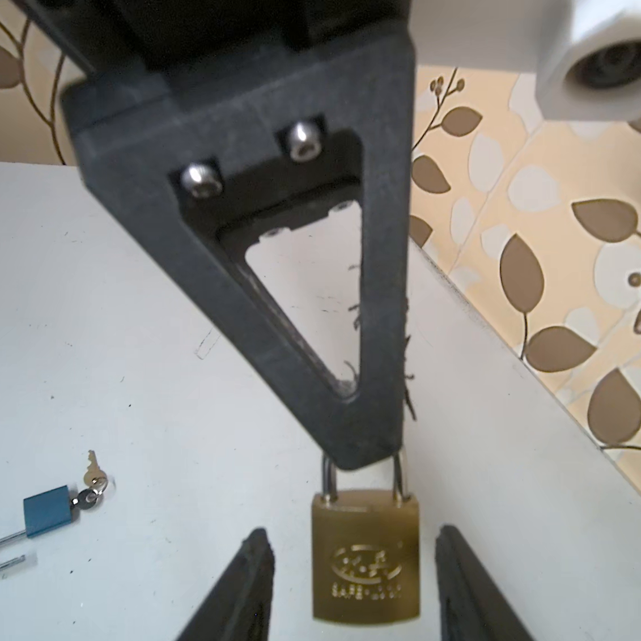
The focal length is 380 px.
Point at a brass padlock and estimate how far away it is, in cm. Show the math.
Pixel: (363, 520)
Edge pixels: (312, 539), (418, 538)
Span in pixels = sqrt((418 - 312)^2 + (539 - 538)^2) = 106 px
True span: about 2.3 cm
Distance = focal length * true span / span in pixels = 380 * 2.3 / 106 = 8.2 cm
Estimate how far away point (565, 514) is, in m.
0.427
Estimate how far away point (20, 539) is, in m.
0.251
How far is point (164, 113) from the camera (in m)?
0.066
